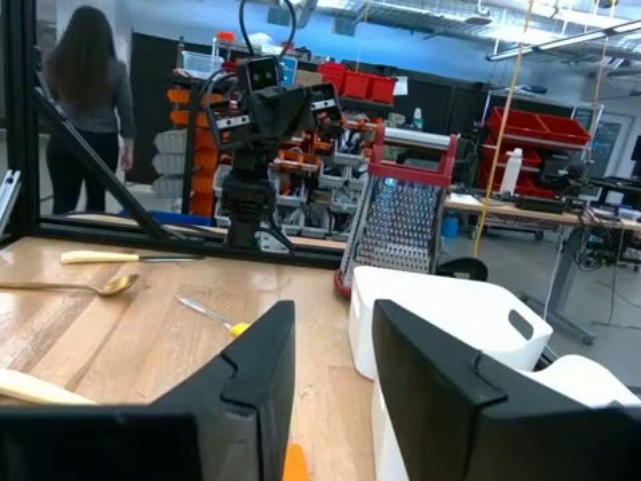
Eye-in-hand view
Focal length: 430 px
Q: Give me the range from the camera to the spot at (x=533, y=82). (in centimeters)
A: Around 518.6 centimeters.
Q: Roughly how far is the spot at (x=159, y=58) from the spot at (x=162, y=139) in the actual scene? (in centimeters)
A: Around 113.5 centimeters.
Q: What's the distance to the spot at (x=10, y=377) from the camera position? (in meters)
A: Around 0.338 meters.
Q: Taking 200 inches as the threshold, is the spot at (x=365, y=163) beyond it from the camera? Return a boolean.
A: False
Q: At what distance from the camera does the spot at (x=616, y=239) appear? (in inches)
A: Around 134.8 inches.
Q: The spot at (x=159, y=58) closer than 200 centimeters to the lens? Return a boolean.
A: False
